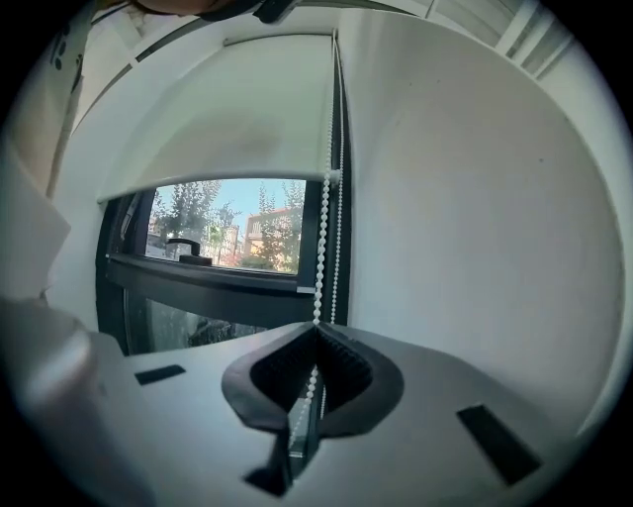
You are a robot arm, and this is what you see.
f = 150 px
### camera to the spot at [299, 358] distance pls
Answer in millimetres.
about 82 millimetres

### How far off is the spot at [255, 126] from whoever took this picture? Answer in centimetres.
about 22.8 centimetres

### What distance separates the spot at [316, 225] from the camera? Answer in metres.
about 0.266 metres

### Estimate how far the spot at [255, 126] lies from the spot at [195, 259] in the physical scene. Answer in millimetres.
about 355 millimetres

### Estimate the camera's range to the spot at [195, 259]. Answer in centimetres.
about 33.7 centimetres

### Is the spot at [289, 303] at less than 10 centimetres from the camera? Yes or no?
no

